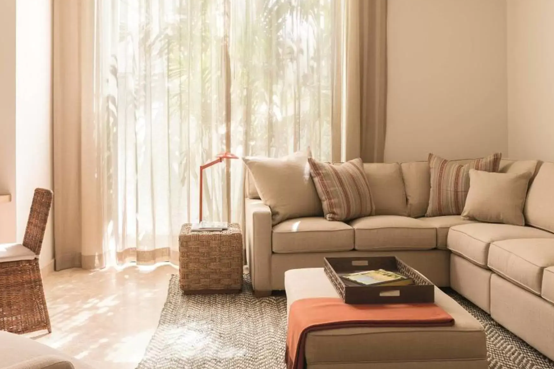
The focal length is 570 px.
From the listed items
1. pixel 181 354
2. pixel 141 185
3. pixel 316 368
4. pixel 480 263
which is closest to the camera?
pixel 316 368

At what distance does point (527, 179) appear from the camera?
4.08m

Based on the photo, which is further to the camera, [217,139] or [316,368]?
[217,139]

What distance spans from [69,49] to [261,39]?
161 centimetres

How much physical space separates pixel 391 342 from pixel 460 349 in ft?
0.84

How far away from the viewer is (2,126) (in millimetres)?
3886

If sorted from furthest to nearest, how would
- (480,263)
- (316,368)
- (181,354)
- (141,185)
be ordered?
(141,185) > (480,263) > (181,354) > (316,368)

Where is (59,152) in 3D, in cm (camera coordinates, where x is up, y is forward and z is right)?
(27, 465, -181)

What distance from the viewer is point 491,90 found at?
5.13m

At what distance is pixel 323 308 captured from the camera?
2362mm

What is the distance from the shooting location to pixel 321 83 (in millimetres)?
4874

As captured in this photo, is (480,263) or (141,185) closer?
(480,263)

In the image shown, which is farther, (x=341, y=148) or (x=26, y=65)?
(x=341, y=148)

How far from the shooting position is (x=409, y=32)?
4980mm

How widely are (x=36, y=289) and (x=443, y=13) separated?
395 centimetres

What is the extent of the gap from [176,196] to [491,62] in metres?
3.00

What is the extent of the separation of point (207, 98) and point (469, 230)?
7.54ft

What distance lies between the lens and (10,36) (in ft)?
12.6

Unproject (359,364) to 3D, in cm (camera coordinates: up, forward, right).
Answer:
(-66, 222, 30)

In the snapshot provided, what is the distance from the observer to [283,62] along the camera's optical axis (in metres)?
4.80

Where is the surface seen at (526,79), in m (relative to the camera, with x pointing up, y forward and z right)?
(0.89, 4.85, 2.08)

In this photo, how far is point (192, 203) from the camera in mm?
4832

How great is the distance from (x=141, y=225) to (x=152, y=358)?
2.05 meters
